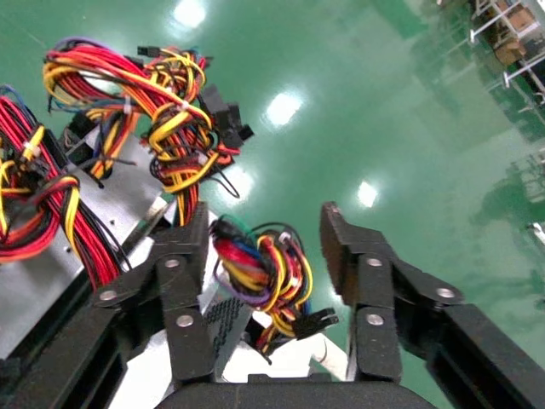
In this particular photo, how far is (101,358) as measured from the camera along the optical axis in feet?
0.282

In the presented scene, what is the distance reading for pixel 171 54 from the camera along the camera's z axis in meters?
0.315

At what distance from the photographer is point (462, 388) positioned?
0.092 m

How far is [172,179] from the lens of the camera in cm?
24.0

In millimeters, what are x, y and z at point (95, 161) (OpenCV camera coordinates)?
(-118, -29, 238)

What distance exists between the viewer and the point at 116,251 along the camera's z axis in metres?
0.200

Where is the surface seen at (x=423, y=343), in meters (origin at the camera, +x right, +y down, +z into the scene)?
(0.042, 0.039, 0.106)

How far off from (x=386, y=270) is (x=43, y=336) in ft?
0.599

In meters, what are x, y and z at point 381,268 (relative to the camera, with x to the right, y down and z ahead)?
(0.031, 0.019, 0.111)

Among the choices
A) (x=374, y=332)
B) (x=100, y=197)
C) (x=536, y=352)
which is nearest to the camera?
(x=374, y=332)

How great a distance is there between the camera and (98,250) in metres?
0.192

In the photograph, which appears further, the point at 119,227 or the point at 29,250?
the point at 119,227

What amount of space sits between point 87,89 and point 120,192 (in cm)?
7.1

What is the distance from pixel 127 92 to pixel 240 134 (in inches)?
2.99

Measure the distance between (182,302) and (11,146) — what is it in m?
0.160

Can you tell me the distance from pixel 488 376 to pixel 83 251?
0.180 meters

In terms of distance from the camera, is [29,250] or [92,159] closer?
[29,250]

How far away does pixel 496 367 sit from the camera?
0.265 ft

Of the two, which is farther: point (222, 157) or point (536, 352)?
point (536, 352)

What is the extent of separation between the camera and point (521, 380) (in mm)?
78

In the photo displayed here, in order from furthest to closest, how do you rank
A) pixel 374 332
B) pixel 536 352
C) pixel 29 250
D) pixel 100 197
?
1. pixel 536 352
2. pixel 100 197
3. pixel 29 250
4. pixel 374 332

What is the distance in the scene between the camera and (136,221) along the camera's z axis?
246 millimetres

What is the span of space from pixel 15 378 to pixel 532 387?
20.0cm
